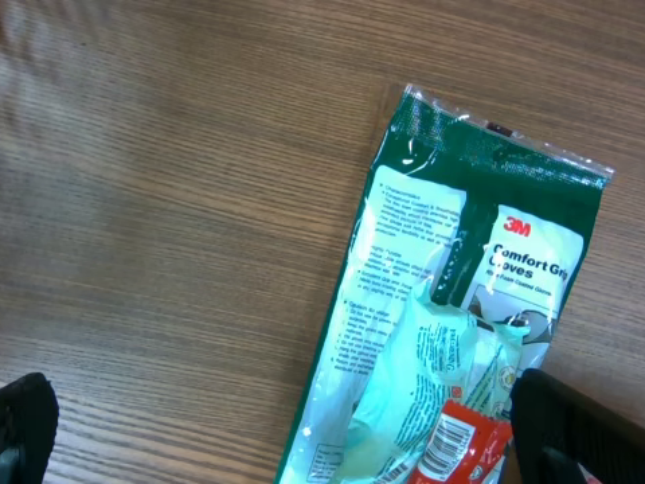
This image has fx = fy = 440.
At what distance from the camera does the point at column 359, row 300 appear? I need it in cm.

24 centimeters

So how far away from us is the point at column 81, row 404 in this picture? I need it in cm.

23 centimeters

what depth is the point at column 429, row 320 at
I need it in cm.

22 centimeters

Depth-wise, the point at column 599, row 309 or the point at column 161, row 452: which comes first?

the point at column 161, row 452

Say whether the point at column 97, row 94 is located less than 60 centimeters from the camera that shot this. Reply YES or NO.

YES

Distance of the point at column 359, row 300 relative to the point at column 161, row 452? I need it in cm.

14 centimeters

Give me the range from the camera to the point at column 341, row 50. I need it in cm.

25 centimeters

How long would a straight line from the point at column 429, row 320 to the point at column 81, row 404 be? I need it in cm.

20 centimeters

